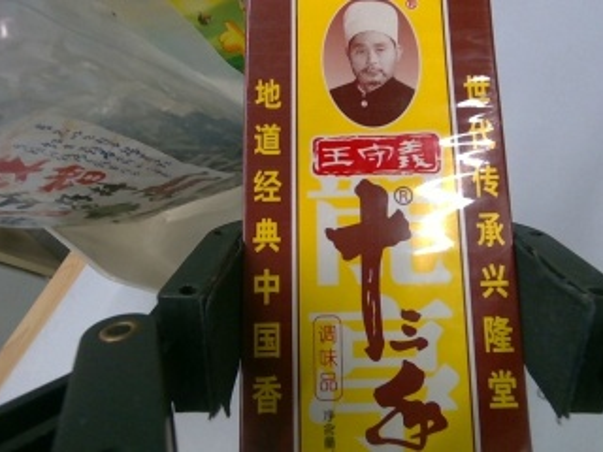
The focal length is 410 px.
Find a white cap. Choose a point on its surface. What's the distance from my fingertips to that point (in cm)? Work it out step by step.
Where the fingertips would meet: at (369, 249), depth ≈ 11.2 cm
White cap: at (383, 21), depth ≈ 8.6 cm
Ahead = object depth − fingertip depth = 8.6 − 11.2 = -2.6 cm
Right of the fingertips ≈ 0.1 cm
Down from the fingertips ≈ -5.0 cm
Total distance = √(ahead² + right² + down²) = √((-2.6)² + 0.1² + (-5.0)²) = 5.6 cm
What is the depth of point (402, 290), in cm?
7.7
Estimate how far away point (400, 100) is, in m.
0.083
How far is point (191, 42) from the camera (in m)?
0.130
